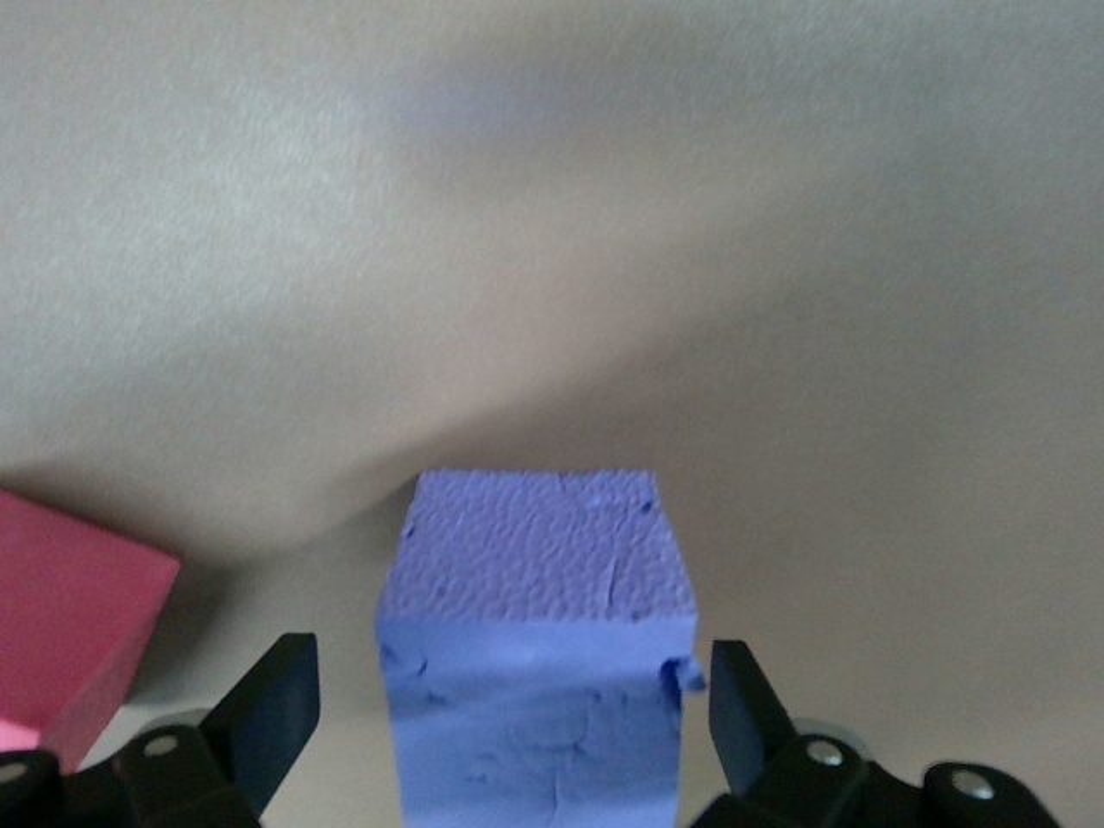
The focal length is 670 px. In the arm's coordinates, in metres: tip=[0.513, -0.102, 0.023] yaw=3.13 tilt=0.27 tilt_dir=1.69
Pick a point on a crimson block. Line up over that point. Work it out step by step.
Crimson block: pixel (69, 621)
Going straight down, the gripper lands at: (515, 674)
Gap right in the image ~ -0.101 m
Gap up in the image ~ 0.022 m
Image right, in the arm's axes = (cos(yaw), sin(yaw)) = (cos(3.13), sin(3.13)) = (-1.000, 0.012)
Image up, in the arm's axes = (-sin(yaw), cos(yaw)) = (-0.012, -1.000)
Move = gap right * image right + gap up * image up = -0.101 * (-1.000, 0.012) + 0.022 * (-0.012, -1.000) = (0.101, -0.023) m
New position = tip + move = (0.513, -0.102) + (0.101, -0.023) = (0.614, -0.125) m
Distance to move = sqrt(0.101**2 + (-0.023)**2) = 0.104 m
Lined up to begin with (within 0.02 m)? 0.104 >= 0.02, so no
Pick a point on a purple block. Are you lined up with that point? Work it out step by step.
Purple block: pixel (539, 647)
Going straight down, the gripper lands at: (515, 674)
Gap right in the image ~ 0.007 m
Gap up in the image ~ 0.032 m
Image right, in the arm's axes = (cos(yaw), sin(yaw)) = (cos(3.13), sin(3.13)) = (-1.000, 0.012)
Image up, in the arm's axes = (-sin(yaw), cos(yaw)) = (-0.012, -1.000)
Move = gap right * image right + gap up * image up = 0.007 * (-1.000, 0.012) + 0.032 * (-0.012, -1.000) = (-0.007, -0.032) m
New position = tip + move = (0.513, -0.102) + (-0.007, -0.032) = (0.506, -0.134) m
Distance to move = sqrt((-0.007)**2 + (-0.032)**2) = 0.033 m
Lined up (within 0.02 m)? 0.033 >= 0.02, so no
